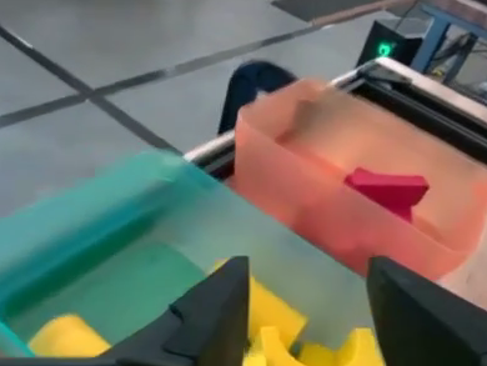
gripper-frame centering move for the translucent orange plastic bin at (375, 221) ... 0.053 m to the right, 0.044 m down
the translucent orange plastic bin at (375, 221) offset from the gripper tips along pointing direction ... 0.147 m
